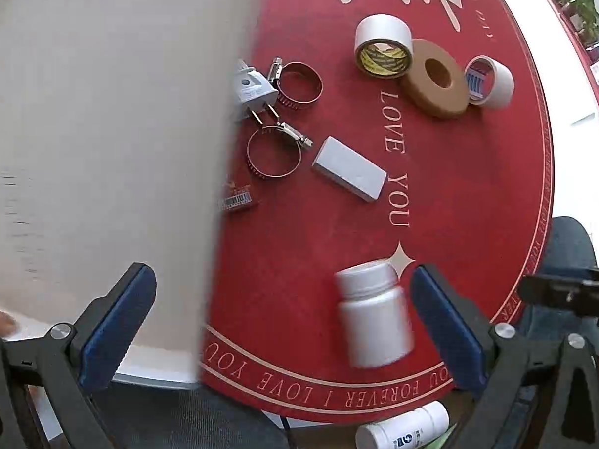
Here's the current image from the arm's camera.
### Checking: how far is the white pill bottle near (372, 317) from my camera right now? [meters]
0.167

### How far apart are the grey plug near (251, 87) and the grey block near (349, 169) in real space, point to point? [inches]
3.4

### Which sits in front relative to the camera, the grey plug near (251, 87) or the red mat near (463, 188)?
grey plug

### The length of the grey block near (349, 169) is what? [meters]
0.052

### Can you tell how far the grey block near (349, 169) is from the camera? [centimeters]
20.5

